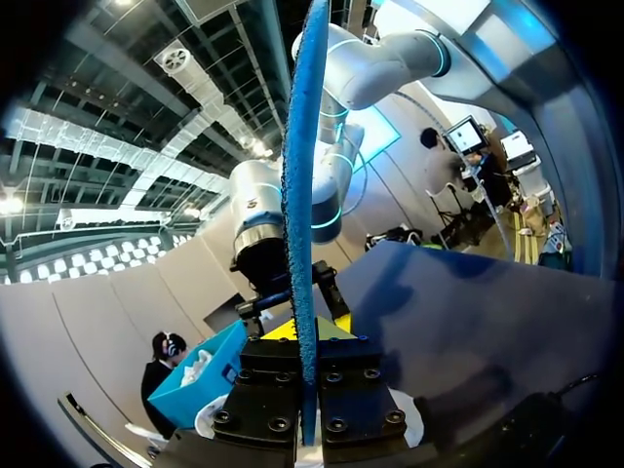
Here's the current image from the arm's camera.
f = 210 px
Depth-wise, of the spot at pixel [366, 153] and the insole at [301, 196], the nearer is the insole at [301, 196].
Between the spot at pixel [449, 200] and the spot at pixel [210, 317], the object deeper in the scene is the spot at pixel [449, 200].
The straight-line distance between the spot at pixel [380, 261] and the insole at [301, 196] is 73.4 centimetres.
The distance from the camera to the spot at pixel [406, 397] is 12.6 centimetres.
